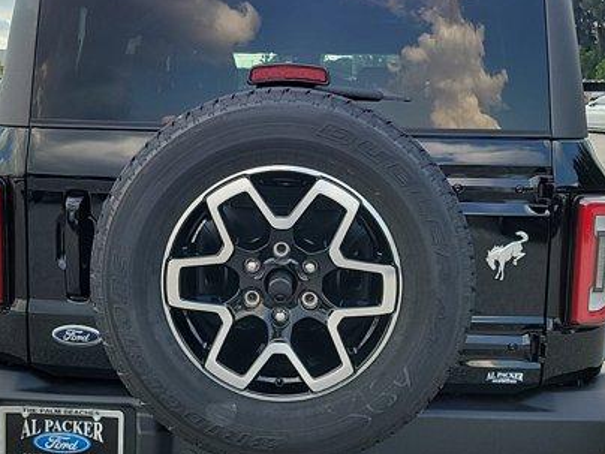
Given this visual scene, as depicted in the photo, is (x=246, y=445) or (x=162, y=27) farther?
(x=162, y=27)

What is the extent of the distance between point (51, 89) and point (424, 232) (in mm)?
1183

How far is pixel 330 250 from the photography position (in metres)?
2.12

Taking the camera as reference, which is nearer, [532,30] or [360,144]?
[360,144]

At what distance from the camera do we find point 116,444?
235 centimetres

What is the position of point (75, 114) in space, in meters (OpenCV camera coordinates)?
(-0.66, -0.33, 2.47)

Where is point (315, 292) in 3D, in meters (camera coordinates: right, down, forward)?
(0.03, 0.17, 2.15)

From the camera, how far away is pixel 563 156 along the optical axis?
8.04 ft

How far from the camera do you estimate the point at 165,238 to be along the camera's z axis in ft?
6.91

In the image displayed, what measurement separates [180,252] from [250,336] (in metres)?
0.31

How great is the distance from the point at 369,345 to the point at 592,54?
51.6 m

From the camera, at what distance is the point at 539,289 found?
2461 millimetres

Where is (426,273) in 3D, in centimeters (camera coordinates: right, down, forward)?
(30, 11, 209)

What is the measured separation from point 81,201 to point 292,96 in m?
0.71

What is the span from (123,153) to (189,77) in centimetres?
31

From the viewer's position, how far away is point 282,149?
6.81 ft

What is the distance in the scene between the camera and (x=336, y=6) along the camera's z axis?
2522 millimetres

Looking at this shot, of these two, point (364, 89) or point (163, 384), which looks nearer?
point (163, 384)

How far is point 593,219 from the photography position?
242cm

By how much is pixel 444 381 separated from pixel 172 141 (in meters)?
0.90

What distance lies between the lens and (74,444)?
2.36 metres
